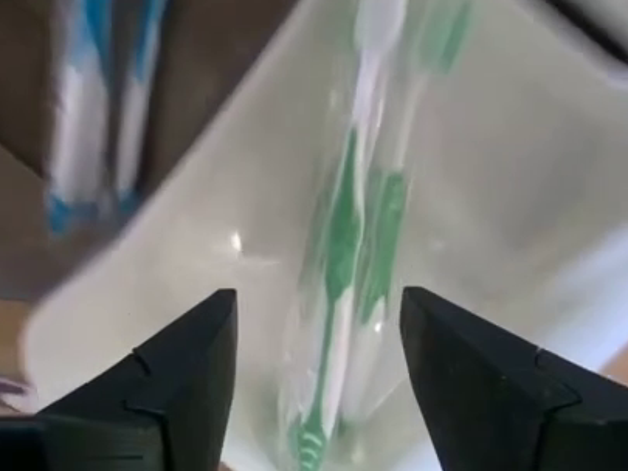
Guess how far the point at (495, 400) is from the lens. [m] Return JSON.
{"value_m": 0.073}
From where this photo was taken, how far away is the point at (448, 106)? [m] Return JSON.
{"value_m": 0.207}
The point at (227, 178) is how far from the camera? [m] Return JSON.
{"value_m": 0.217}
